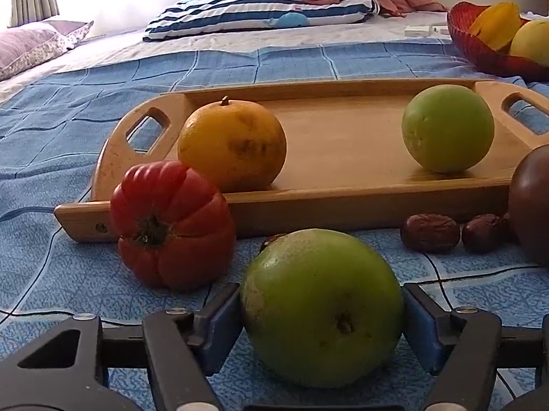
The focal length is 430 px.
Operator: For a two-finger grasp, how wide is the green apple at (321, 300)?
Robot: 5.0 centimetres.
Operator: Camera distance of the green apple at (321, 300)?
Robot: 12.1 centimetres.
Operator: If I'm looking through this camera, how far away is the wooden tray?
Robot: 28.5 centimetres.
